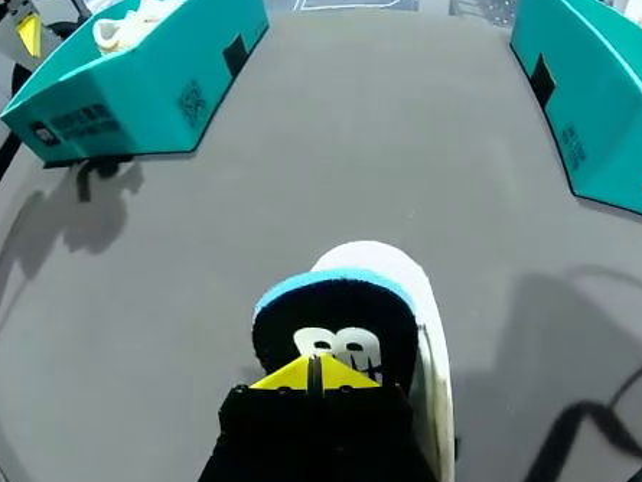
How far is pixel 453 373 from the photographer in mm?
182

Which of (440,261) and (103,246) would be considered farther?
(103,246)

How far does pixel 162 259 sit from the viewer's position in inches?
9.87

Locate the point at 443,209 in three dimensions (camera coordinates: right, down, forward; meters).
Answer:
(0.100, -0.026, 0.236)

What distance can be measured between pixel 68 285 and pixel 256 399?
315 mm

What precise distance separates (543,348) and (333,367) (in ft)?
0.610

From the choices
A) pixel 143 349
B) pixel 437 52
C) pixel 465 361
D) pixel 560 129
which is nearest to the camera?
pixel 465 361

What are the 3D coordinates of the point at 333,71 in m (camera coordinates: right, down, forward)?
(0.016, -0.206, 0.333)

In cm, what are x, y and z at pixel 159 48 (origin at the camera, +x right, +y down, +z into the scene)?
(-14.4, -17.4, 20.7)

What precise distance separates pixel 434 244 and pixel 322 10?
0.457m

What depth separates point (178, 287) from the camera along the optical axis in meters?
0.236

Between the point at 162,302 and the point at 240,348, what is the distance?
84 mm

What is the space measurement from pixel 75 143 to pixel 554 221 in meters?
0.566

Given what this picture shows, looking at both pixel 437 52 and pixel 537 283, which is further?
pixel 437 52

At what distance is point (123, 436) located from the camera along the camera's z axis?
18.1 centimetres

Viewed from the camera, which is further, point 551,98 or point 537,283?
point 551,98

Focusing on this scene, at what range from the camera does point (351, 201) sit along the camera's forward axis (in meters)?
0.250

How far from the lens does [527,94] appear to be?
0.287 meters

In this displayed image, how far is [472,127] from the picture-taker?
27.1 centimetres

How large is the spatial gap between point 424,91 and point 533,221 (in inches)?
7.19

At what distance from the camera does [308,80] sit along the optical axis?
330 millimetres

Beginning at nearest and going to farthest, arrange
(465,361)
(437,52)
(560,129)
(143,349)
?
(465,361) → (143,349) → (560,129) → (437,52)

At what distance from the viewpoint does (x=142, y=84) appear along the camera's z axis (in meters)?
0.214
